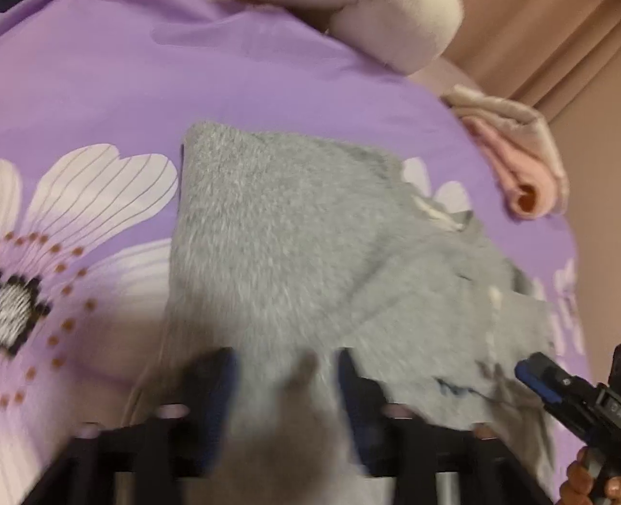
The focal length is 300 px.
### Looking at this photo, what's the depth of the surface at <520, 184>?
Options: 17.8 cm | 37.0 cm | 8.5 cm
37.0 cm

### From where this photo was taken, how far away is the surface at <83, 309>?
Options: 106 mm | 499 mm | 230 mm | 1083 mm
106 mm

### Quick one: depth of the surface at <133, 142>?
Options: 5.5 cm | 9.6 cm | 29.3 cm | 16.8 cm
16.8 cm

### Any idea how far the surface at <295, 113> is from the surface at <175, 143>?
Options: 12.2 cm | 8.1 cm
12.2 cm

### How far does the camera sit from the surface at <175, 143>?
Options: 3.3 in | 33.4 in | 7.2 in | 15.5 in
7.2 in

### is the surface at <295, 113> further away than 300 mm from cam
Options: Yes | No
No

